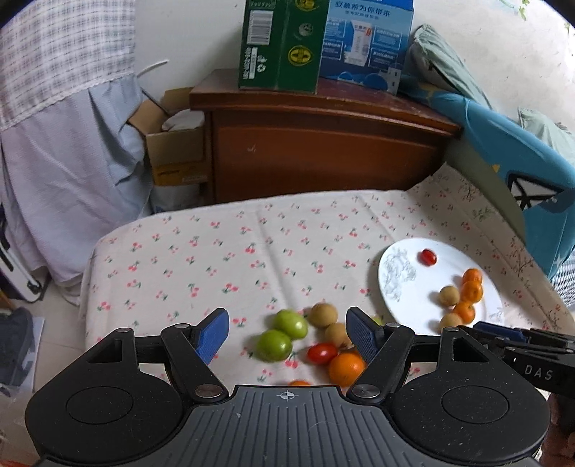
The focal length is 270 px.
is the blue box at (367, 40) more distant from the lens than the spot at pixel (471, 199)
Yes.

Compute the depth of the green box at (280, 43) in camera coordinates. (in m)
About 0.289 meters.

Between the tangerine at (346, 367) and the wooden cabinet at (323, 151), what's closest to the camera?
The tangerine.

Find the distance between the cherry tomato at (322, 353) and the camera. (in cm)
About 23.2 centimeters.

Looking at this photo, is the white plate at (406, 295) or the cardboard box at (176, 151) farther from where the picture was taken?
The cardboard box.

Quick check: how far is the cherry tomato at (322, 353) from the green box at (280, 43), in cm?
About 38.2 centimeters.

